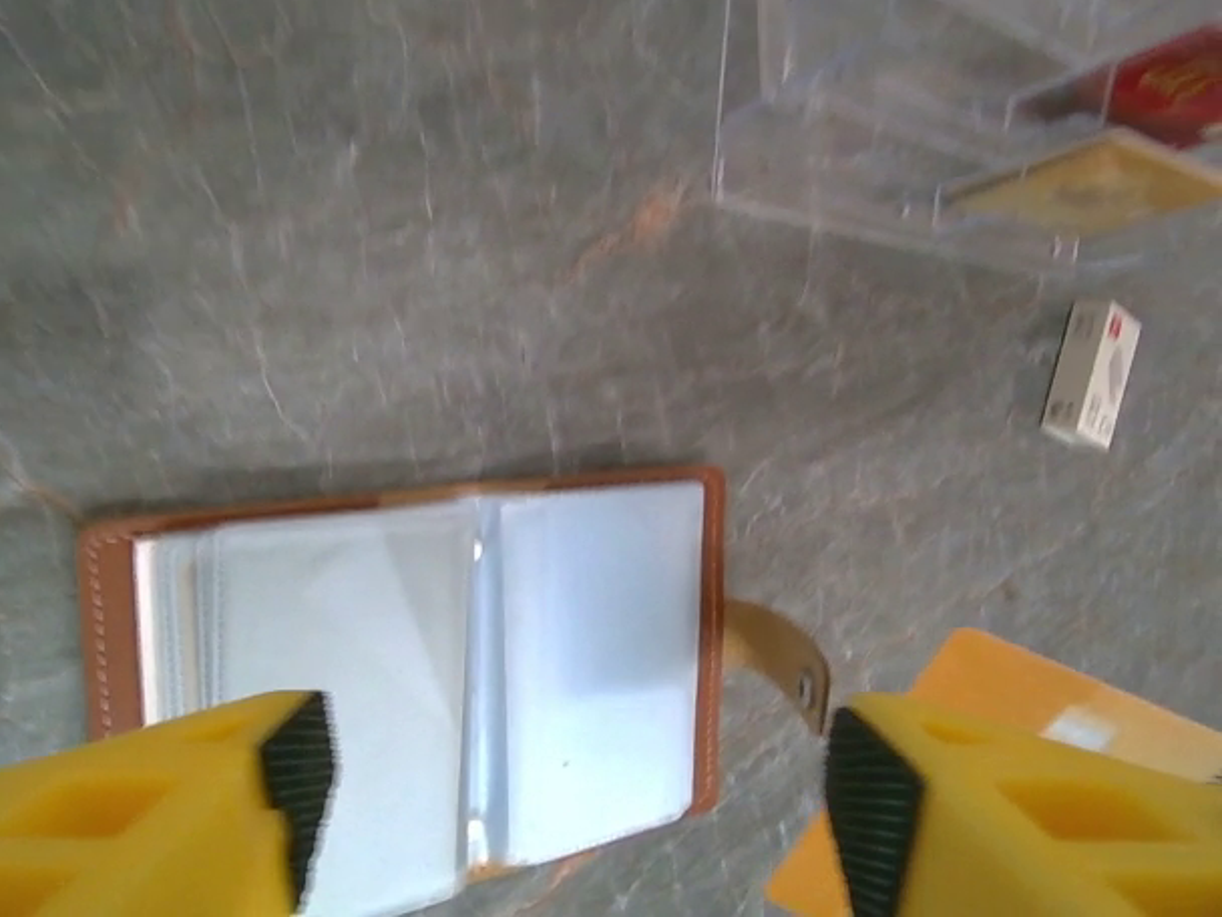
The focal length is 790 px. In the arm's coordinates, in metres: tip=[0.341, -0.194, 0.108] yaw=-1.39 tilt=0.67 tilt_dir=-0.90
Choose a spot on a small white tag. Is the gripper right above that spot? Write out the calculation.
Small white tag: at (1092, 375)
Spot straight below the gripper: (345, 555)
Offset right in the picture ~ 0.303 m
Offset up in the picture ~ 0.021 m
Picture right, in the arm's axes = (cos(yaw), sin(yaw)) = (cos(-1.39), sin(-1.39)) = (0.180, -0.984)
Picture up, in the arm's axes = (-sin(yaw), cos(yaw)) = (0.984, 0.180)
Move = offset right * picture right + offset up * picture up = 0.303 * (0.180, -0.984) + 0.021 * (0.984, 0.180) = (0.075, -0.294) m
New position = tip + move = (0.341, -0.194) + (0.075, -0.294) = (0.416, -0.488) m
Length of the move = sqrt(0.075**2 + (-0.294)**2) = 0.303 m
Lined up (within 0.02 m)? 0.303 >= 0.02, so no
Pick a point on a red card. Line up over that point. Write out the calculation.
Red card: at (1162, 83)
Spot straight below the gripper: (345, 555)
Offset right in the picture ~ 0.238 m
Offset up in the picture ~ 0.114 m
Picture right, in the arm's axes = (cos(yaw), sin(yaw)) = (cos(-1.39), sin(-1.39)) = (0.180, -0.984)
Picture up, in the arm's axes = (-sin(yaw), cos(yaw)) = (0.984, 0.180)
Move = offset right * picture right + offset up * picture up = 0.238 * (0.180, -0.984) + 0.114 * (0.984, 0.180) = (0.155, -0.214) m
New position = tip + move = (0.341, -0.194) + (0.155, -0.214) = (0.496, -0.408) m
Length of the move = sqrt(0.155**2 + (-0.214)**2) = 0.264 m
Lined up before moving (within 0.02 m)? 0.264 >= 0.02, so no
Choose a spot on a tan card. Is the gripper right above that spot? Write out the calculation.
Tan card: at (1102, 184)
Spot straight below the gripper: (345, 555)
Offset right in the picture ~ 0.241 m
Offset up in the picture ~ 0.087 m
Picture right, in the arm's axes = (cos(yaw), sin(yaw)) = (cos(-1.39), sin(-1.39)) = (0.180, -0.984)
Picture up, in the arm's axes = (-sin(yaw), cos(yaw)) = (0.984, 0.180)
Move = offset right * picture right + offset up * picture up = 0.241 * (0.180, -0.984) + 0.087 * (0.984, 0.180) = (0.129, -0.221) m
New position = tip + move = (0.341, -0.194) + (0.129, -0.221) = (0.470, -0.415) m
Length of the move = sqrt(0.129**2 + (-0.221)**2) = 0.256 m
Lined up (within 0.02 m)? 0.256 >= 0.02, so no
